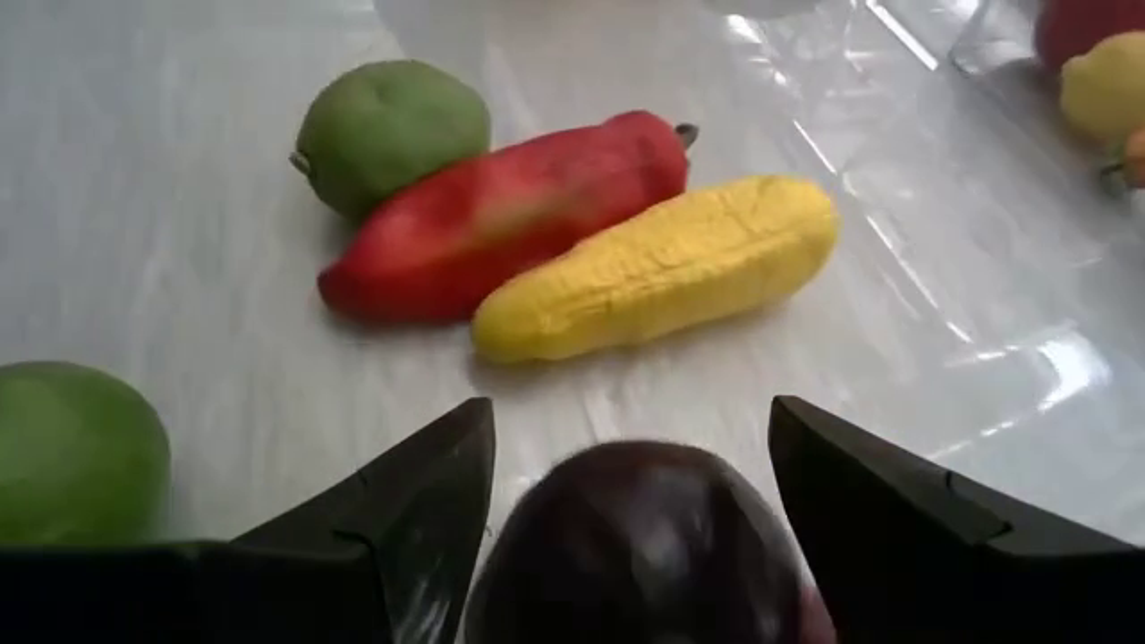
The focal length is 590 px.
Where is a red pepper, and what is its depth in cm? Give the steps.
Position in the image: (507, 208)
Endpoints: (338, 310), (663, 120)
Apparent span = √((663 − 338)² + (310 − 120)²) = 376 px
Real span ≈ 12.9 cm
Depth = focal length × real span / apparent span = 590 × 12.9 / 376 = 20.2 cm
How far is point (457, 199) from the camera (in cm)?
18.4
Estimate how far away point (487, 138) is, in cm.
20.2
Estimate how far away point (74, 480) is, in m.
0.112
